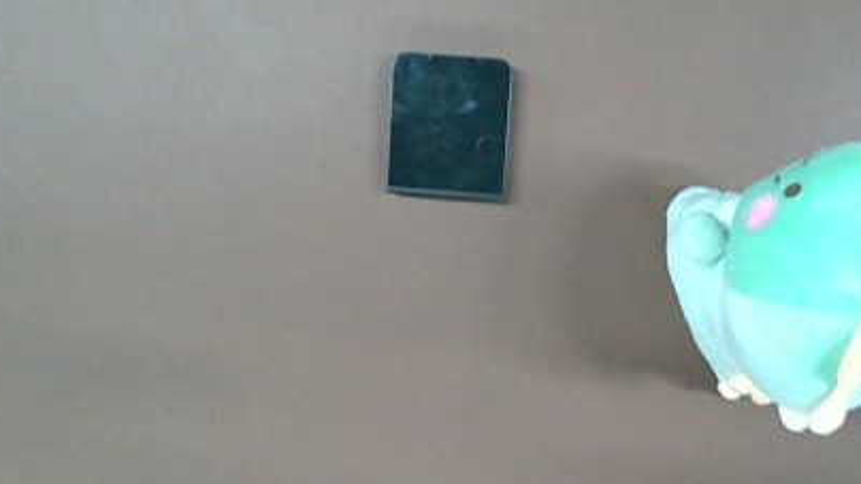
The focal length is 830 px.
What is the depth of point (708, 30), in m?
0.50
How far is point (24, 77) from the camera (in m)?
0.51
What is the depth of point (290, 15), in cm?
50.0
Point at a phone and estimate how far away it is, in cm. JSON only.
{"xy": [450, 101], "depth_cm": 50.3}
